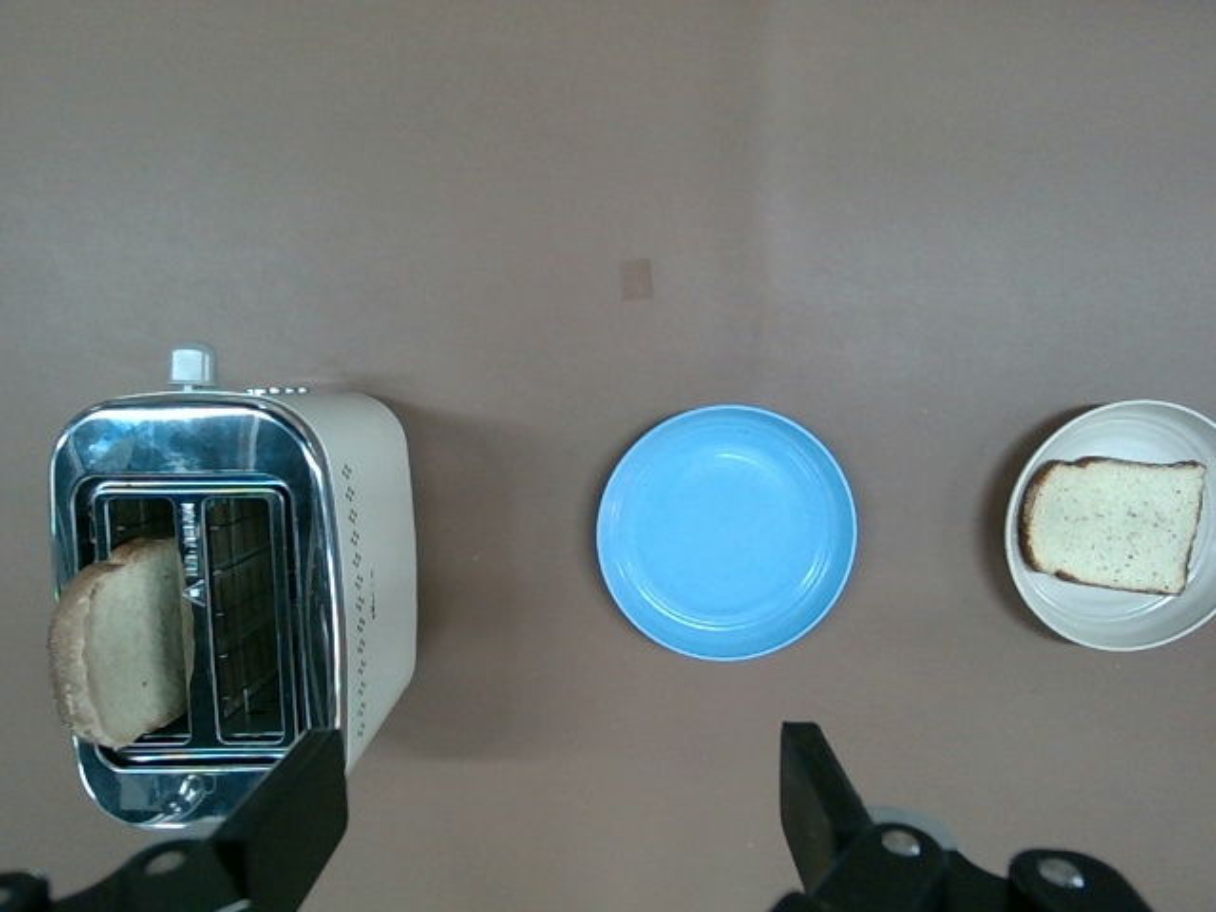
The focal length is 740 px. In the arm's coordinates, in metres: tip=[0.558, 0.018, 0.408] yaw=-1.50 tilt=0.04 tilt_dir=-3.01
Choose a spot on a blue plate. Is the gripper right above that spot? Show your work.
Blue plate: at (728, 513)
Going straight down, the gripper lands at: (600, 479)
Error right in the image ≈ 0.099 m
Error up in the image ≈ -0.028 m
Image right, in the arm's axes = (cos(yaw), sin(yaw)) = (cos(-1.50), sin(-1.50)) = (0.071, -0.997)
Image up, in the arm's axes = (-sin(yaw), cos(yaw)) = (0.997, 0.071)
Move = error right × image right + error up × image up = 0.099 × (0.071, -0.997) + (-0.028) × (0.997, 0.071) = (-0.021, -0.101) m
Goal = tip + move = (0.558, 0.018) + (-0.021, -0.101) = (0.537, -0.083) m
Distance to move = √((-0.021)² + (-0.101)²) = 0.103 m
Lined up (within 0.02 m)? 0.103 ≥ 0.02, so no
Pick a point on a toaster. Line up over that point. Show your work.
Toaster: at (280, 493)
Going straight down, the gripper lands at: (600, 479)
Error right in the image ≈ -0.168 m
Error up in the image ≈ 0.023 m
Image right, in the arm's axes = (cos(yaw), sin(yaw)) = (cos(-1.50), sin(-1.50)) = (0.071, -0.997)
Image up, in the arm's axes = (-sin(yaw), cos(yaw)) = (0.997, 0.071)
Move = error right × image right + error up × image up = -0.168 × (0.071, -0.997) + 0.023 × (0.997, 0.071) = (0.011, 0.169) m
Goal = tip + move = (0.558, 0.018) + (0.011, 0.169) = (0.569, 0.187) m
Distance to move = √(0.011² + 0.169²) = 0.169 m
Lined up before moving (within 0.02 m)? 0.169 ≥ 0.02, so no
